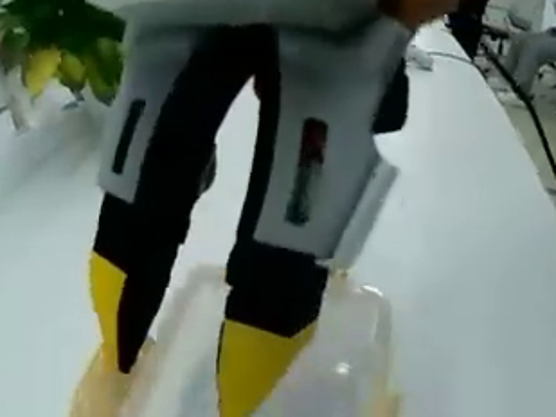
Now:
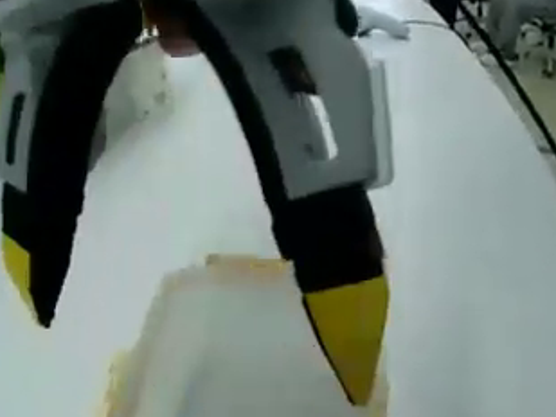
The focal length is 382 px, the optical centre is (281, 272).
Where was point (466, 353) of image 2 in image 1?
[464, 377]
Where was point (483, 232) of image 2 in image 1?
[487, 267]
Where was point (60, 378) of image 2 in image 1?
[69, 363]
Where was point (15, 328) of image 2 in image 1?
[24, 309]
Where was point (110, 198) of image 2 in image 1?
hidden
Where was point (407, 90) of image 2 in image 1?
[427, 124]
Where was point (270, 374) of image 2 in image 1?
hidden
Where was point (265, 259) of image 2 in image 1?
hidden
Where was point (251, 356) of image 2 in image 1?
hidden
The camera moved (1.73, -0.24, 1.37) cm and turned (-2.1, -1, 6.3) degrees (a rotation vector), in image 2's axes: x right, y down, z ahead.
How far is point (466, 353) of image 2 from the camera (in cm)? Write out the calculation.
Same point in image 1: (464, 377)
Lens distortion: too large to triangulate
Depth: about 20.8 cm
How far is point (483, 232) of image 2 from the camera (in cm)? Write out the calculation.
Same point in image 1: (487, 267)
Lens distortion: too large to triangulate
Depth: about 26.4 cm
